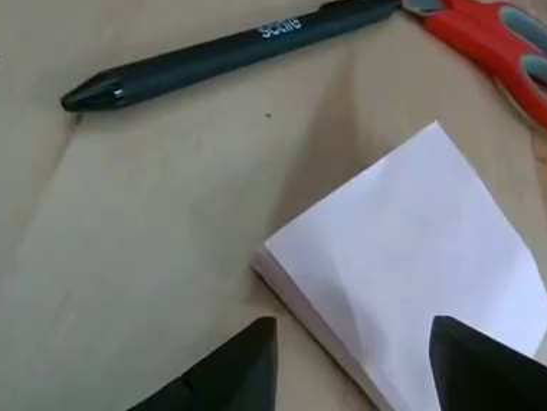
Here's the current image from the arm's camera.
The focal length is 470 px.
**Question:** From the camera's view, is the black pen seen at (x=133, y=82) to the left of my hand?
**Answer:** yes

**Question:** From the gripper, is the small red-handled scissors seen at (x=488, y=31) toward the left or right edge of the image?
**Answer:** right

**Question:** Suppose the black pen seen at (x=133, y=82) doesn't move. Would the small red-handled scissors seen at (x=488, y=31) have to travel farther from the camera or closer to the camera to reach it?
**Answer:** closer

